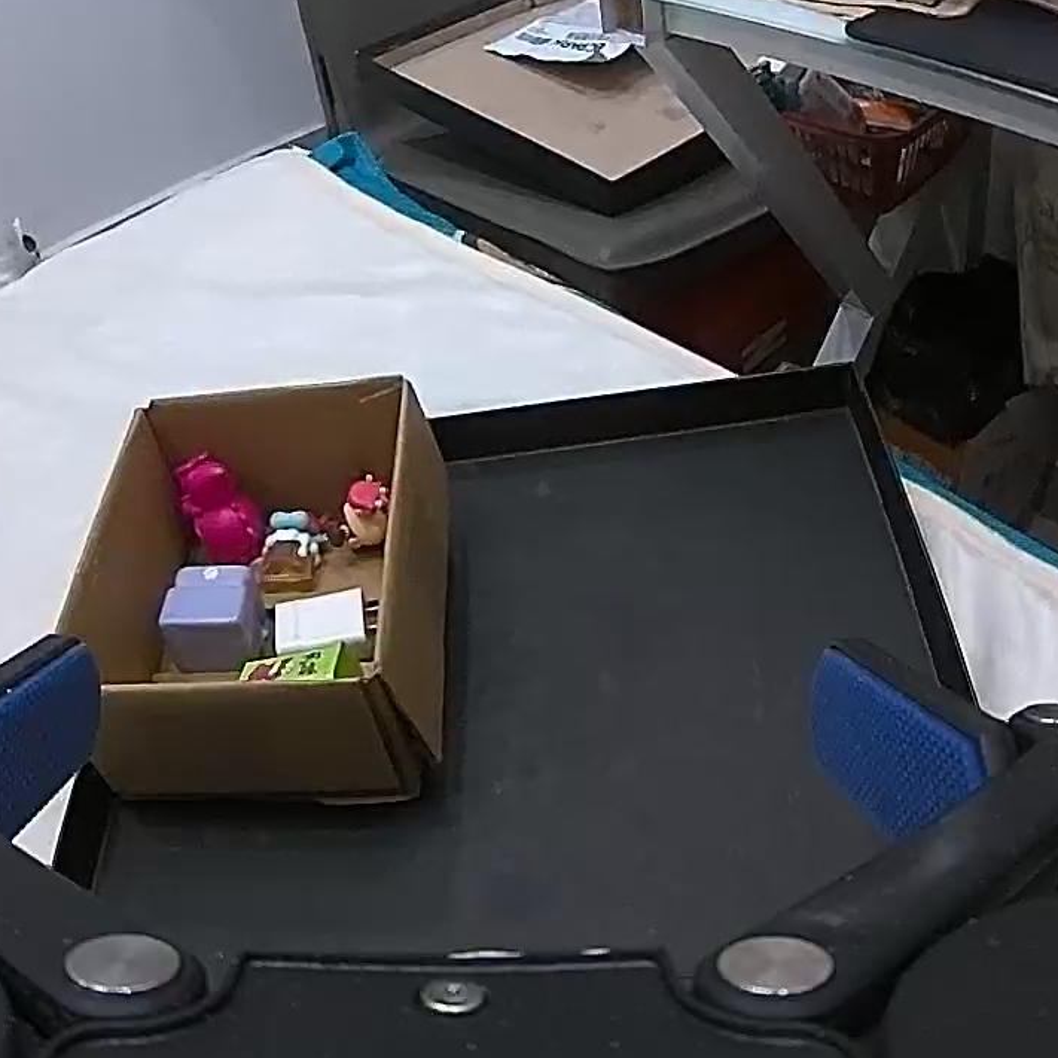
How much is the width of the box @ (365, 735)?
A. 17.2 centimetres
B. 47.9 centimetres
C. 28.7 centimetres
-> A.
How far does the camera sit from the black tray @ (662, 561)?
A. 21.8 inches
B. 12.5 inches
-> A.
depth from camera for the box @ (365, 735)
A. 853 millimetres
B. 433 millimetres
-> B.
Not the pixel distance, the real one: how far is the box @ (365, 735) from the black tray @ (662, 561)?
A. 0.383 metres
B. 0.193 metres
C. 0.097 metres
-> B.
